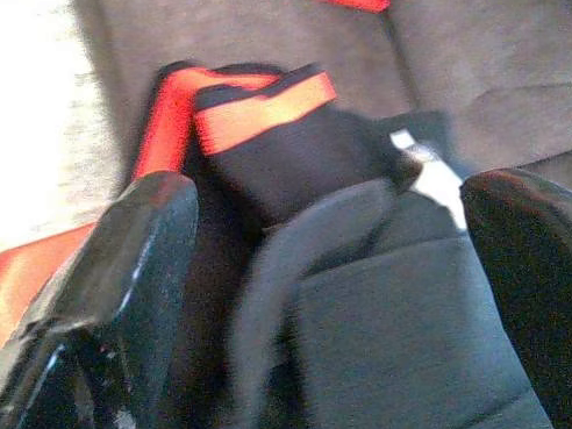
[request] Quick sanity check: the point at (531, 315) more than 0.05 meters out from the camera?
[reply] yep
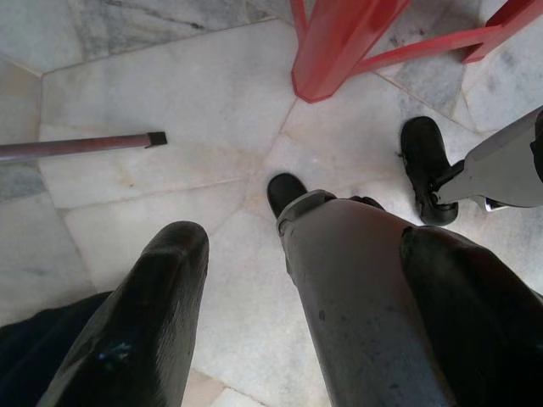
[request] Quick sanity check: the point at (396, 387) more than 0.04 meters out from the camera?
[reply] yep
